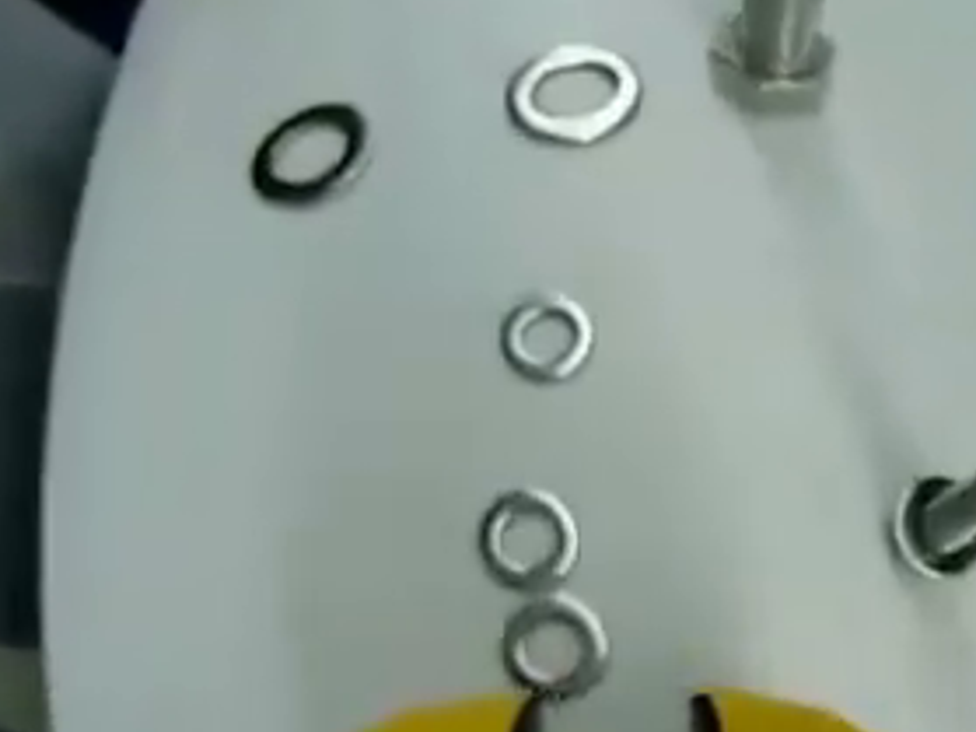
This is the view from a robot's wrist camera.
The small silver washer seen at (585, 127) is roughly 3.4 centimeters across.
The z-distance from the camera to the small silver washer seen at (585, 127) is 18.1 centimeters.
